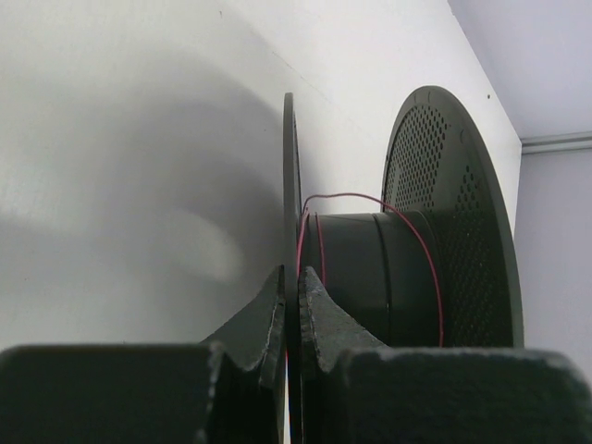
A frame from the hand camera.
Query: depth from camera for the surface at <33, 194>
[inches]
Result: 7.0 in
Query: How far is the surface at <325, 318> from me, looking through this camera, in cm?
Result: 9.2 cm
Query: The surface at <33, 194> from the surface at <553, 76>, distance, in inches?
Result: 28.8 in
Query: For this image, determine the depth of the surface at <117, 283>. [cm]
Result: 20.3 cm
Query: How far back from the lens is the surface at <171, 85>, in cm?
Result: 22.7 cm
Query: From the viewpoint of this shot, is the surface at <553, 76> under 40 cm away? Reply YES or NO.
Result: NO
